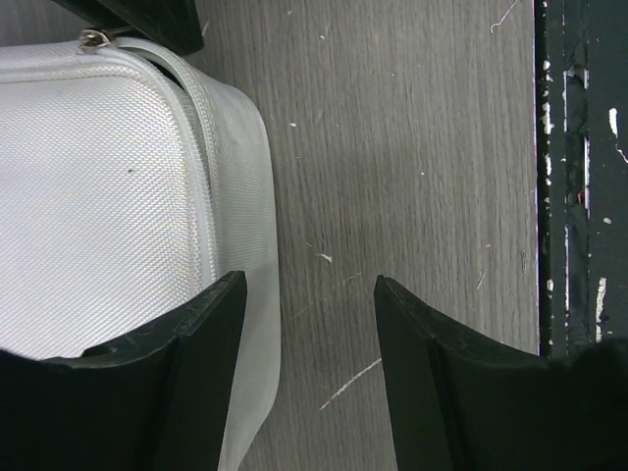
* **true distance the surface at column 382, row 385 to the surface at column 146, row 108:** 0.193 m.
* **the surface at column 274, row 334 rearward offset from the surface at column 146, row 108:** 0.087 m.
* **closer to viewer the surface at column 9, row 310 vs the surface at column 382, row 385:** The surface at column 9, row 310.
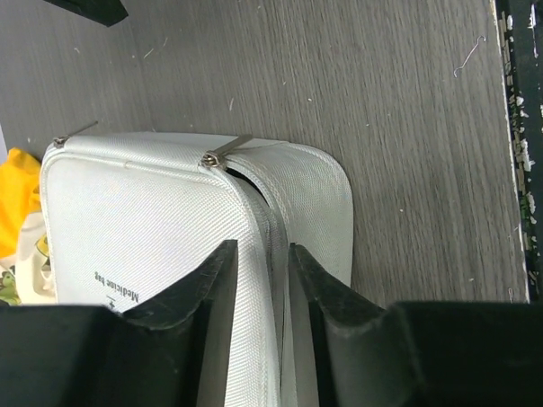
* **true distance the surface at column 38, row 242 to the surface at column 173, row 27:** 0.292 m.
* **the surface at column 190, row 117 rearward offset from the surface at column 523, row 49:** 0.141 m.
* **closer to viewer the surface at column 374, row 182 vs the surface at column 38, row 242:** The surface at column 374, row 182.
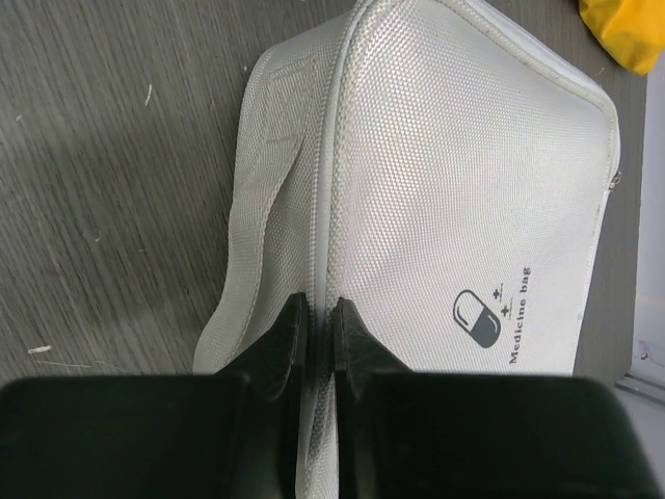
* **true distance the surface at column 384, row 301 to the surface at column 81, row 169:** 0.142 m.
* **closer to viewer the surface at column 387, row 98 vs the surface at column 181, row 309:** The surface at column 387, row 98.
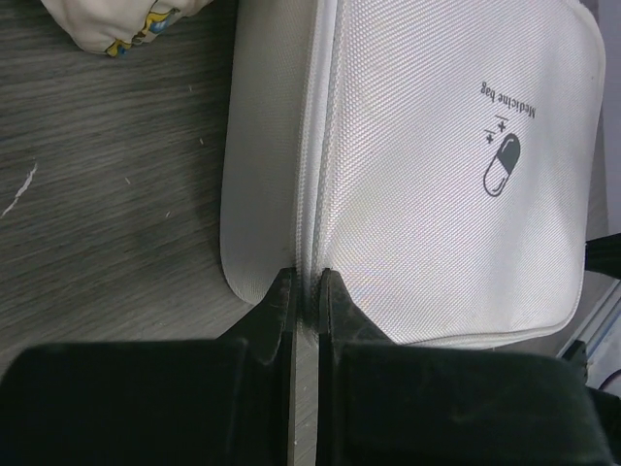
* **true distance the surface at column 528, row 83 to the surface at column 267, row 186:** 0.166 m.
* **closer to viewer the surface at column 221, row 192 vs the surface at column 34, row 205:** The surface at column 34, row 205.
